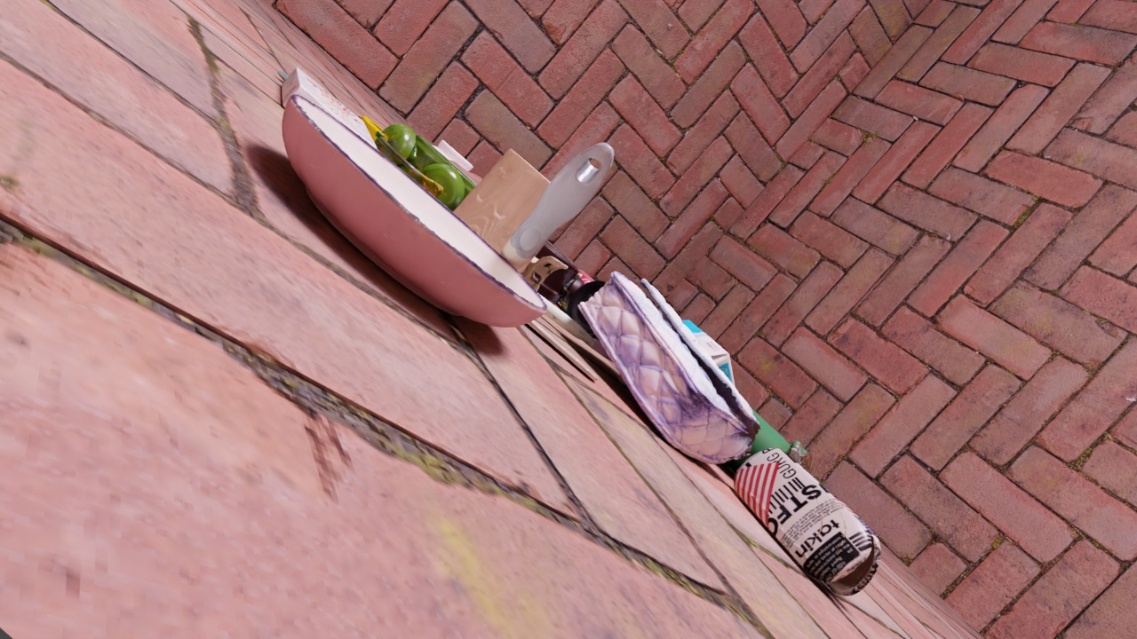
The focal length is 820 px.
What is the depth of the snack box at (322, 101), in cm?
78.0
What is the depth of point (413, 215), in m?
0.47
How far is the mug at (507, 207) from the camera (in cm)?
75.3
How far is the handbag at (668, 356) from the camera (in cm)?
79.4
